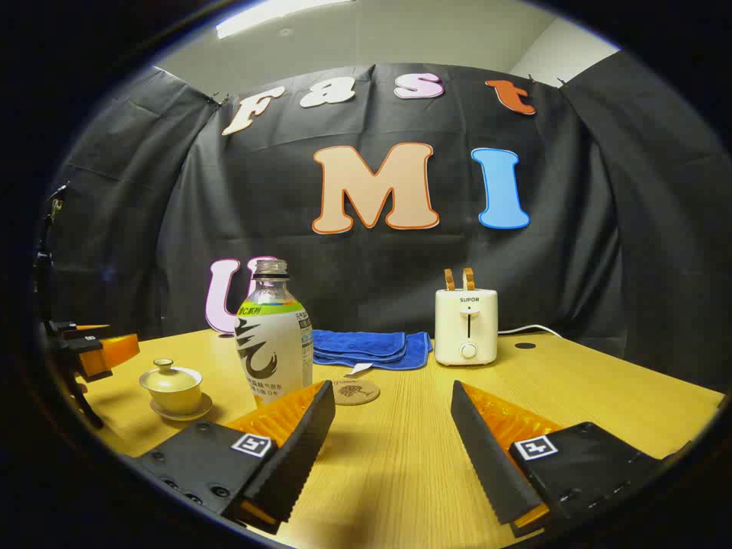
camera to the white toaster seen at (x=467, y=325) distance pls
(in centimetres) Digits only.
43.1

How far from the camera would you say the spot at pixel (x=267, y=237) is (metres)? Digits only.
0.726

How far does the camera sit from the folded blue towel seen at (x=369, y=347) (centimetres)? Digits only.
57.3

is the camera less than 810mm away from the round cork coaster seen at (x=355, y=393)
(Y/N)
Y.

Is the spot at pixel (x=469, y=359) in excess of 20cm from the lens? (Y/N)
Y.

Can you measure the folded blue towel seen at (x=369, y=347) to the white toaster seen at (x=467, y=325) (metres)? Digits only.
0.253

